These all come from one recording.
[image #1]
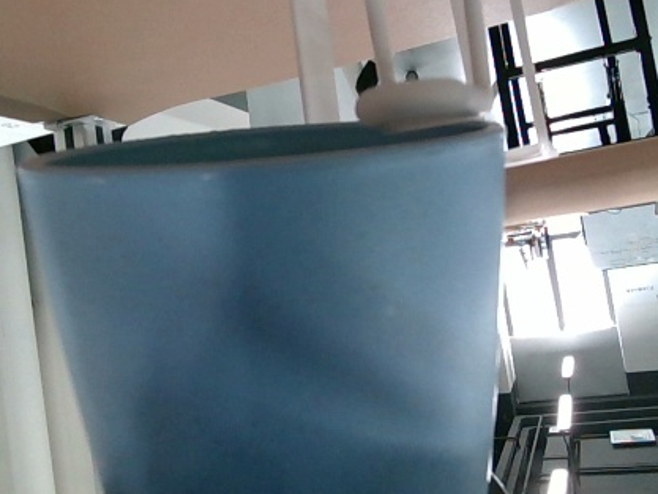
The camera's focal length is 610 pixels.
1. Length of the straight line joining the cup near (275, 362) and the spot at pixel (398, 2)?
387 mm.
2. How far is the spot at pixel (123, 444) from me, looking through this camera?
92 mm.
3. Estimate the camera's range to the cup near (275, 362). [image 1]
81 mm.
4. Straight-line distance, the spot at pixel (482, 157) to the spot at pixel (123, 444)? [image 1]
66 mm.
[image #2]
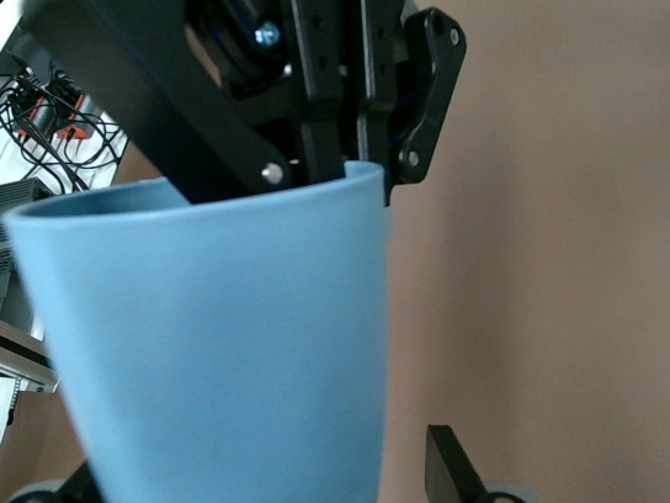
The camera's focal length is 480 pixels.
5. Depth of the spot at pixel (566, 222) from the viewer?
611 mm.
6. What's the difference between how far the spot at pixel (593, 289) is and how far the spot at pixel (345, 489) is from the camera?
445 mm.
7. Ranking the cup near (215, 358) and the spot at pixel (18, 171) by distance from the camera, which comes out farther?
The spot at pixel (18, 171).
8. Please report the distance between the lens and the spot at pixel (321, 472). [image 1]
88 mm.
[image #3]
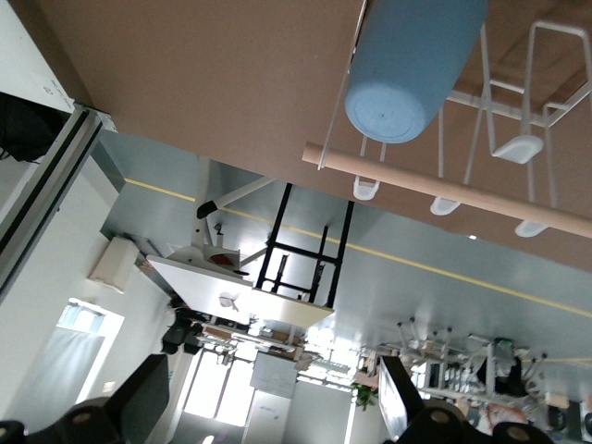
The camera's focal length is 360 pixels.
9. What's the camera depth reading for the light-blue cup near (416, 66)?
198 mm.
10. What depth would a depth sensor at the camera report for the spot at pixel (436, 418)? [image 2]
511 mm.
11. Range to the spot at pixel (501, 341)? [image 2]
544 mm.
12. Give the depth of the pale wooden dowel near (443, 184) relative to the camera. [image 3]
252 mm.
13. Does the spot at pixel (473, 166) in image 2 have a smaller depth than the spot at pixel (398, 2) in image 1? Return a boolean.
False
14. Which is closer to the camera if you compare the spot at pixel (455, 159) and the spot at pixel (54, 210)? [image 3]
The spot at pixel (455, 159).
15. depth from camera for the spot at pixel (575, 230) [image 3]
254 mm.
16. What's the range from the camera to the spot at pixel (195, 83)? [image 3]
470 mm.
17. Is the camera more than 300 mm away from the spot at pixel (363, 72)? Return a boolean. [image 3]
False
